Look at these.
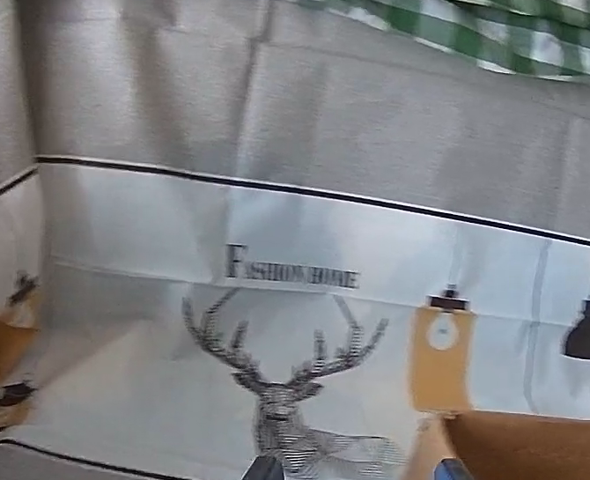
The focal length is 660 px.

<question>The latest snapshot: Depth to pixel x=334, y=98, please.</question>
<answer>Close to 58.3 centimeters.</answer>
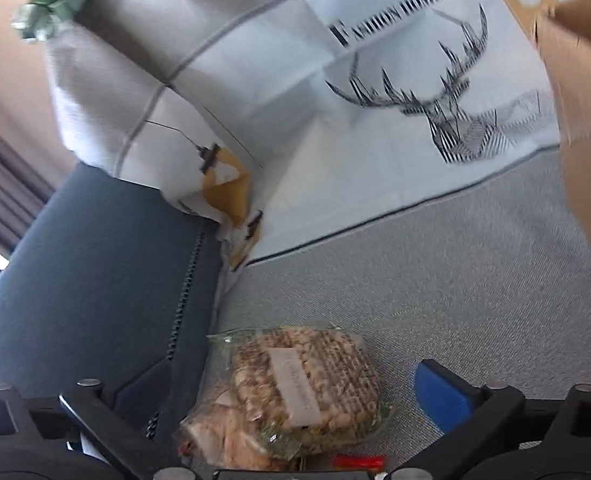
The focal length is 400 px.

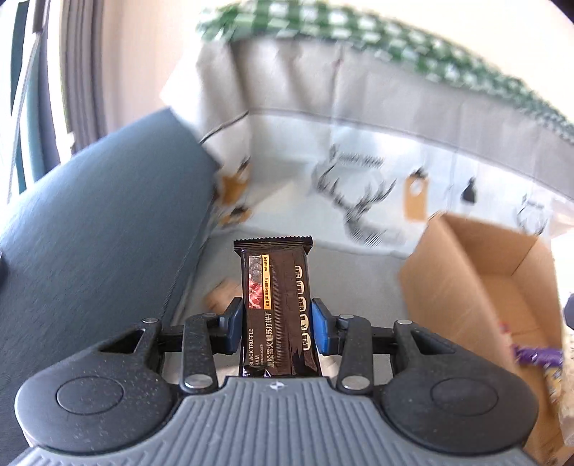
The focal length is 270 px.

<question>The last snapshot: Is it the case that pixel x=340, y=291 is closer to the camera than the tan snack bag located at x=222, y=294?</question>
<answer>No.</answer>
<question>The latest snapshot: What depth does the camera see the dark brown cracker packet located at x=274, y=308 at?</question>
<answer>Looks like 12.0 centimeters.</answer>
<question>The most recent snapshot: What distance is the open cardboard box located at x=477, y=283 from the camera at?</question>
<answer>About 21.0 centimeters from the camera.</answer>
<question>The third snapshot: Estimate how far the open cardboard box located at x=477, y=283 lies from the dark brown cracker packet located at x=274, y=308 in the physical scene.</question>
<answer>I get 22.1 centimeters.</answer>
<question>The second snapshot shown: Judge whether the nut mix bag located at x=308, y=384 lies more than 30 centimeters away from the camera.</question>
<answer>No.</answer>
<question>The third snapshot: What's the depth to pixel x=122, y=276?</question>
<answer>Somewhere near 18.0 centimeters.</answer>
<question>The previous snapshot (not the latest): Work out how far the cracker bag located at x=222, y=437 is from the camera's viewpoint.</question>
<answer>Close to 20.6 centimeters.</answer>
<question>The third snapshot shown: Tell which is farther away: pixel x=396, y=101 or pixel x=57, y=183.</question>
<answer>I think pixel x=396, y=101.</answer>
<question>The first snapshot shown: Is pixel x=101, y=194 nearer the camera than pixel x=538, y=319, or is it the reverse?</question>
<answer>Pixel x=101, y=194 is closest.</answer>
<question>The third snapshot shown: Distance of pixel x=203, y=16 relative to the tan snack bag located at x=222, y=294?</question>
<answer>Looks like 48.6 centimeters.</answer>
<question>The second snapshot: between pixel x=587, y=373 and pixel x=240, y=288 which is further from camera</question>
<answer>I'd go with pixel x=240, y=288.</answer>
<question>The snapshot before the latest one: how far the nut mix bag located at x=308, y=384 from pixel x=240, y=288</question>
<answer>17.4 centimeters or so.</answer>
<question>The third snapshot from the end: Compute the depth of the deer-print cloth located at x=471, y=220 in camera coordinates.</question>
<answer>I'd say 62.1 centimeters.</answer>
